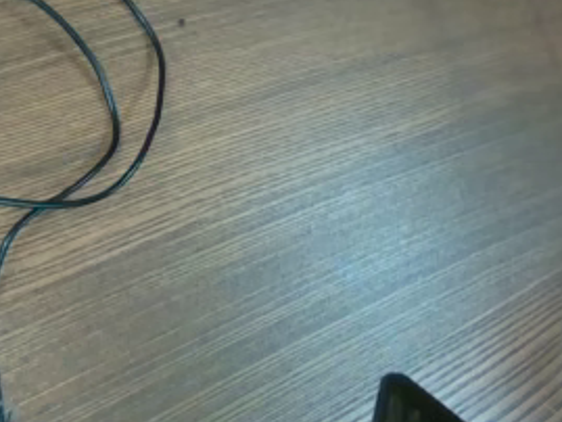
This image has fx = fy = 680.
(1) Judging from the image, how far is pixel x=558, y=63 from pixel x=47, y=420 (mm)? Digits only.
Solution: 447
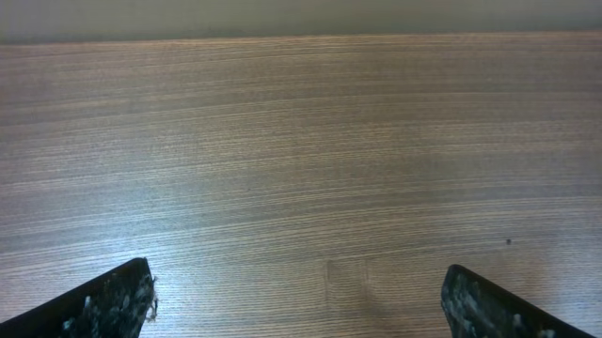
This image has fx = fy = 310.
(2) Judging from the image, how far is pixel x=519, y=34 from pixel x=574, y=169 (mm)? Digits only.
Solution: 197
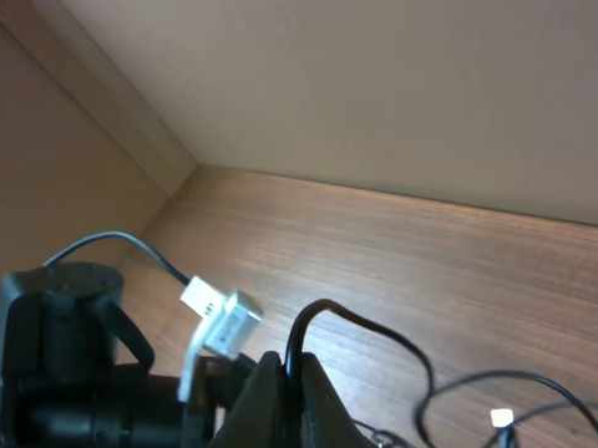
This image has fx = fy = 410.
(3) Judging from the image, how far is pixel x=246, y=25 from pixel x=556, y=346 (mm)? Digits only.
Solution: 519
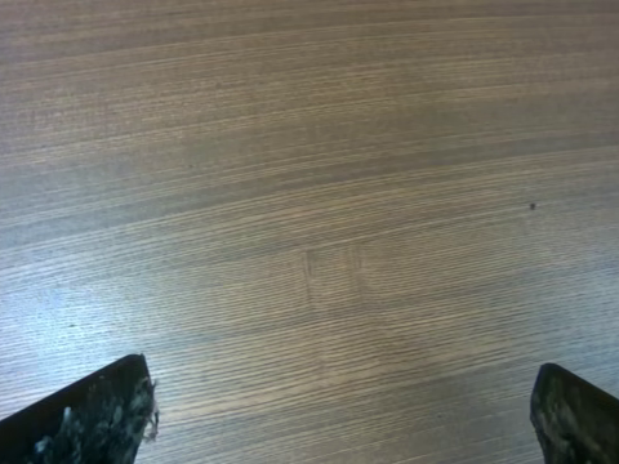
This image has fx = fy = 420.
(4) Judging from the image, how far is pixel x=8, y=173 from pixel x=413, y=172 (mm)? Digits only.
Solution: 289
